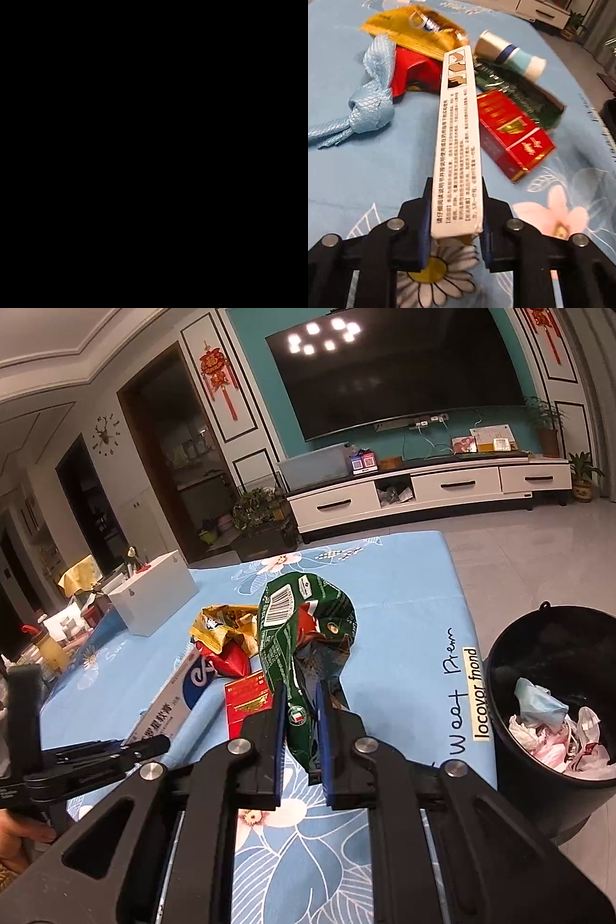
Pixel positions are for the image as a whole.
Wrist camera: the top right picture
**Can you estimate how wide the long white box located at (459, 143) actually is, in mm? Return JSON.**
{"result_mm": 22}

**From the camera's point of view, is the red pack located at (511, 136) or the long white box located at (459, 143) farther away? Return JSON.**
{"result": "red pack"}

**Taking depth into account, what's the distance between the long white box located at (459, 143) and the red pack located at (511, 136), in mm? Return JSON.**
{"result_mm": 96}

